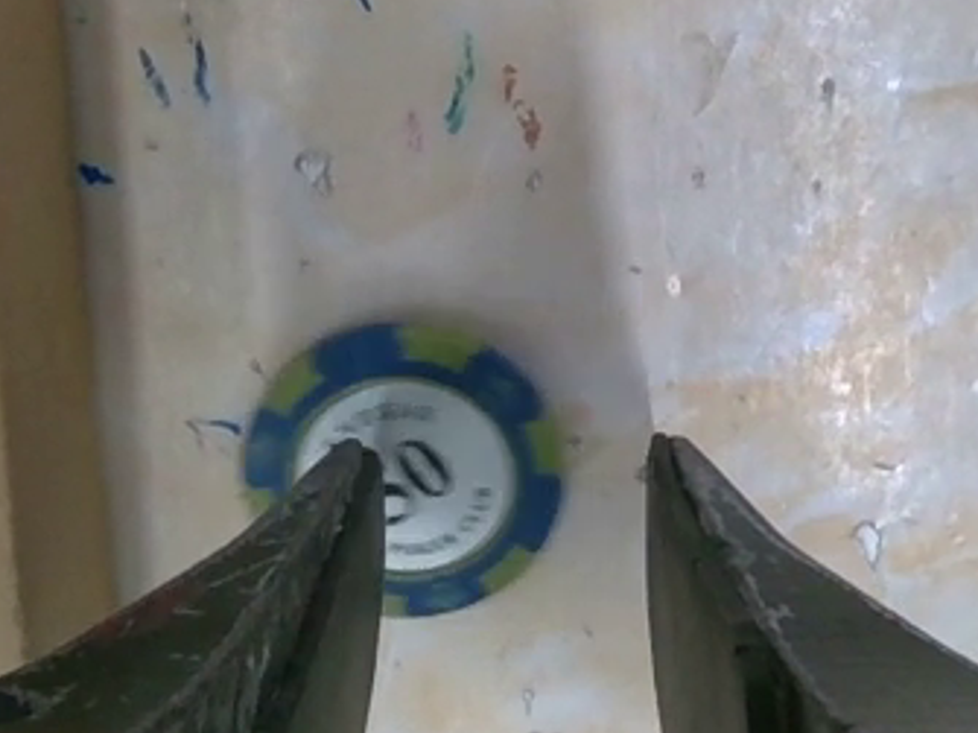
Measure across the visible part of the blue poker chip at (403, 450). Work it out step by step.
Actual span ≈ 3.9 cm
Endpoints: (291, 363), (535, 553)
Span in the image = √((535 − 291)² + (553 − 363)²) = 309 px
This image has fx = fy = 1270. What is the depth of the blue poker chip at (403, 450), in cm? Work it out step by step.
Distance from the camera = focal length × actual span / span in the image = 1270 × 3.9 / 309 = 16.0 cm
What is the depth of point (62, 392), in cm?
14.7
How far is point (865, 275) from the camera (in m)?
0.153
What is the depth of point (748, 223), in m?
0.151
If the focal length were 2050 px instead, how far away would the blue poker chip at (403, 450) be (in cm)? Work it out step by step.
Distance from the camera = focal length × actual span / span in the image = 2050 × 3.9 / 309 = 25.9 cm
